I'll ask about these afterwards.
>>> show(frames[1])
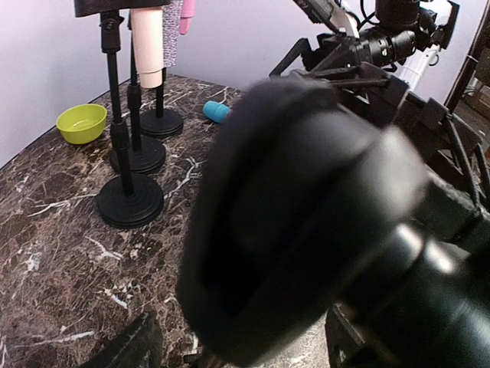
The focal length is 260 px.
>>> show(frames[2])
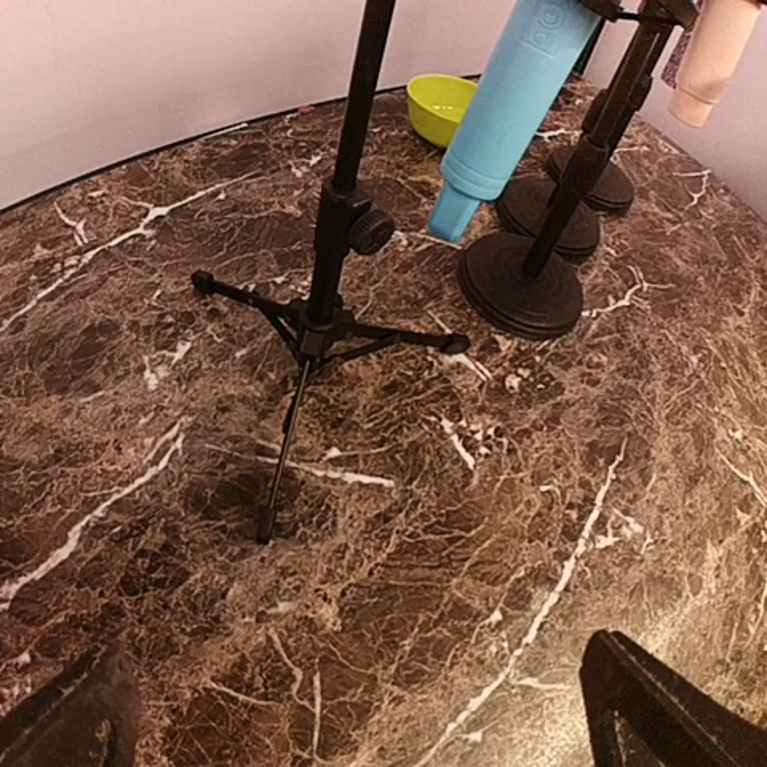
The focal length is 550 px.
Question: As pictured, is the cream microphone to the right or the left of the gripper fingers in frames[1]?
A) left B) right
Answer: A)

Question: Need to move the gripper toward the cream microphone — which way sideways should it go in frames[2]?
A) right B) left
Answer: A)

